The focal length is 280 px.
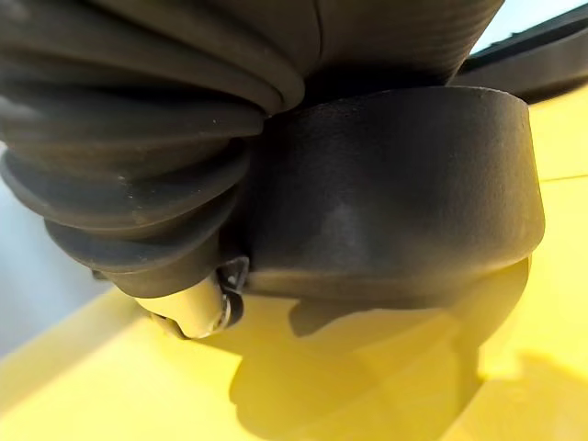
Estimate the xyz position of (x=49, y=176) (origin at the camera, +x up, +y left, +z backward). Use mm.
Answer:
(10, 41, -47)

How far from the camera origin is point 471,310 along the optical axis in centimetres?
11.2

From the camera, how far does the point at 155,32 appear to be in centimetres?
3.8

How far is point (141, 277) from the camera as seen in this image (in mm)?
65

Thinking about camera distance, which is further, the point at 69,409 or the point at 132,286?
the point at 69,409

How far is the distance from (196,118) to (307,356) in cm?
10.6

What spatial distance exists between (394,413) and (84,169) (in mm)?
116

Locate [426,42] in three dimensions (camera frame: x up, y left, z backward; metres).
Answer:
(0.044, -0.032, -0.063)

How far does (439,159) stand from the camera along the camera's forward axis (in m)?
0.080

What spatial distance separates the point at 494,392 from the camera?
0.094 m

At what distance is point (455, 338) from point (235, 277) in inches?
3.57

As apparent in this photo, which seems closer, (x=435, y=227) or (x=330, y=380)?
(x=435, y=227)

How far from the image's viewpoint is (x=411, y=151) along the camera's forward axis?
7.9 cm

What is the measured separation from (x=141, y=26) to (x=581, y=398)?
139 mm

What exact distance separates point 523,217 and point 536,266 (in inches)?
1.96

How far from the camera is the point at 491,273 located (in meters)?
0.116

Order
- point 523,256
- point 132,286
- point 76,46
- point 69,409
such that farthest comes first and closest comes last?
point 69,409, point 523,256, point 132,286, point 76,46

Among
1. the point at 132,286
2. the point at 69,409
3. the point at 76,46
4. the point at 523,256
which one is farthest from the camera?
the point at 69,409

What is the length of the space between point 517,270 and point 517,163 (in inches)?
2.16

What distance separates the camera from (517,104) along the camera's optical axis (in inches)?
3.39

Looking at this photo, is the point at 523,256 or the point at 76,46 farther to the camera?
the point at 523,256

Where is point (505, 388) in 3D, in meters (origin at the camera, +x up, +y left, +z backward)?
(-0.053, -0.074, -0.094)

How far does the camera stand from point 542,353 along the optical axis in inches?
3.77
